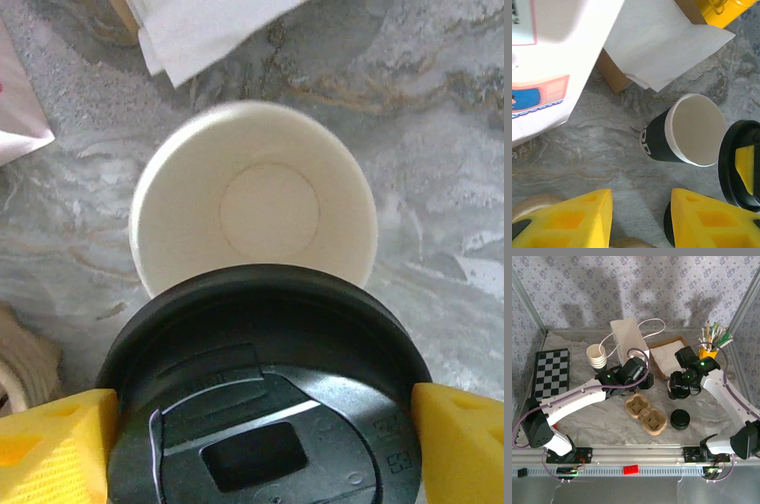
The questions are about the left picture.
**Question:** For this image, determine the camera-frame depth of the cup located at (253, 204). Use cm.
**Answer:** approx. 23.7 cm

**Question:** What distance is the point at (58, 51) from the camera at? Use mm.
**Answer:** approx. 252 mm

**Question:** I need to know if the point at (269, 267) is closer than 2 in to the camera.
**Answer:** no

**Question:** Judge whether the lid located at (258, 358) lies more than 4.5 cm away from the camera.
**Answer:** yes

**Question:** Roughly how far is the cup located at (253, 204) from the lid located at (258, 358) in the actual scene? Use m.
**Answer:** approx. 0.165 m

